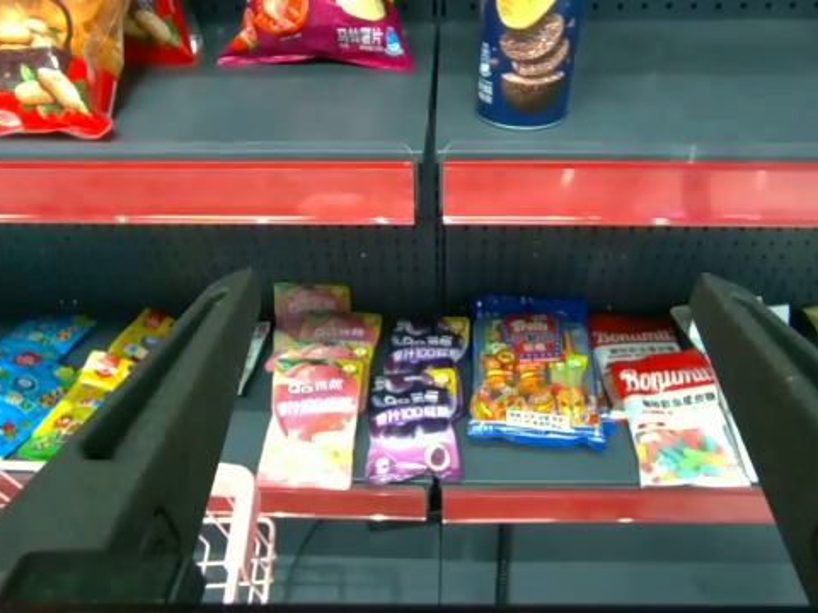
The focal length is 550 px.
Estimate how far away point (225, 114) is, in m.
0.399
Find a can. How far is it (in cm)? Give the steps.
Location: (530, 28)
Endpoints: (478, 61), (572, 65)
Size in pixels = √((572 - 478)² + (65 - 61)²) = 94 px
True size ≈ 6.1 cm
Depth = focal length × true size / size in pixels = 550 × 6.1 / 94 = 35.7 cm
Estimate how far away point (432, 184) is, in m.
0.361
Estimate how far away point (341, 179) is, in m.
0.352
